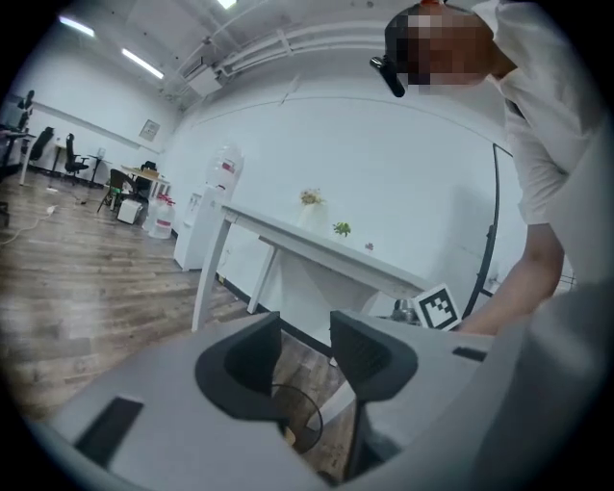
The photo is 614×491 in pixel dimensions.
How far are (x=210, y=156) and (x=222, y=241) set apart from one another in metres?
1.946

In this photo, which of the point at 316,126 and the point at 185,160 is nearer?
the point at 316,126

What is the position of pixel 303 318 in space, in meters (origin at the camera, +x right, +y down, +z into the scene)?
(-0.024, 0.547, 1.028)

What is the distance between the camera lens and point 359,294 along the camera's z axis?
91.4cm

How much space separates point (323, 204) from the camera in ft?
3.449

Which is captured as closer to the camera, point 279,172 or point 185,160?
point 279,172

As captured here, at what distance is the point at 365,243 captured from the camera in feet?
3.076

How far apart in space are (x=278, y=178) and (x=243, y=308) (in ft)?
3.863

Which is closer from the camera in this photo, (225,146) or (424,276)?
(424,276)

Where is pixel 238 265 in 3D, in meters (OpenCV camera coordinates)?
(-0.645, 0.188, 1.281)

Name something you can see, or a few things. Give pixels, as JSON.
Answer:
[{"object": "bin", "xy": [309, 415]}]

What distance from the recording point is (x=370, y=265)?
0.357 m

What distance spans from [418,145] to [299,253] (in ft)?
4.095

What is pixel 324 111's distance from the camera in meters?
1.109

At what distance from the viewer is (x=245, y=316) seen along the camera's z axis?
1.046 metres

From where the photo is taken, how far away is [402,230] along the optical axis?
861mm

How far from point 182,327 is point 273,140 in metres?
1.756

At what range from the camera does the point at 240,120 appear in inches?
60.42
